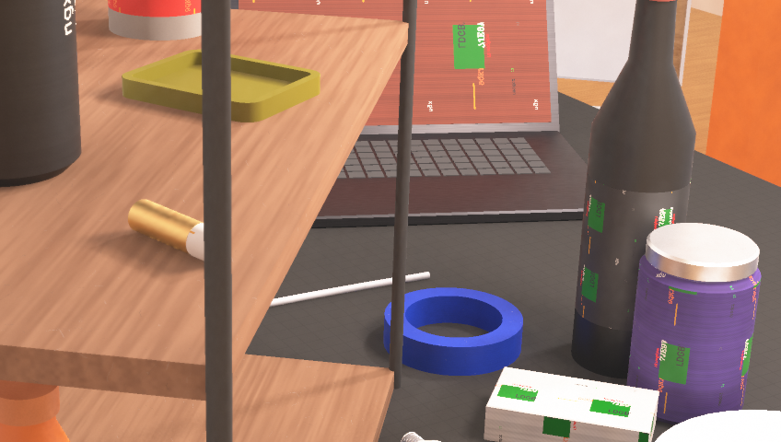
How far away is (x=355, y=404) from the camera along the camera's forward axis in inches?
40.96

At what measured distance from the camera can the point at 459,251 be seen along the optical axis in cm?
134.1

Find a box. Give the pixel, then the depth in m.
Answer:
(567,410), 1.016 m

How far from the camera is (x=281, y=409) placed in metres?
1.03

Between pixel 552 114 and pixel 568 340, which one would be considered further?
pixel 552 114

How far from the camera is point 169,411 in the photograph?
3.355ft

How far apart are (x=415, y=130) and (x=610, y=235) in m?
0.56

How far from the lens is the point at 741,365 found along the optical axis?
1.05 m

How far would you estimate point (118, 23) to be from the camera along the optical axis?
934 millimetres

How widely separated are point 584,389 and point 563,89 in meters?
3.41

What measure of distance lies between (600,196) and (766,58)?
2.09 metres

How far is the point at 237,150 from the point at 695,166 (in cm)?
93.3

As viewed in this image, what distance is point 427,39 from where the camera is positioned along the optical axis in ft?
5.32

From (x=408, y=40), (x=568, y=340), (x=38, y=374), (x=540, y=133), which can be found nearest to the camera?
(x=38, y=374)

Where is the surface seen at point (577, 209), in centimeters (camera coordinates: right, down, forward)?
(17.9, -1.1, 141.8)

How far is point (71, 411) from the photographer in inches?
40.08

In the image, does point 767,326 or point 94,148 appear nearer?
point 94,148

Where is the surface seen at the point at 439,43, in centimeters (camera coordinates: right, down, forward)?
(5.4, -19.3, 162.4)

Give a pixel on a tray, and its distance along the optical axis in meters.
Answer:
(250, 85), 0.835 meters
